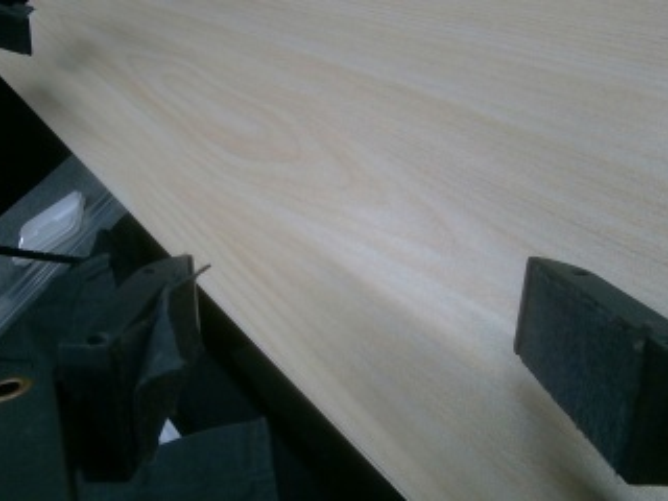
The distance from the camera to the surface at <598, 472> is 10.2 cm.
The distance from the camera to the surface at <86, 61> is 30.0 cm.
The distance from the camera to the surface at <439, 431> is 12.1 cm.
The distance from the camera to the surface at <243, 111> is 21.3 cm.
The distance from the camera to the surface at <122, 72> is 27.4 cm.
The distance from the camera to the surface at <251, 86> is 22.0 cm.
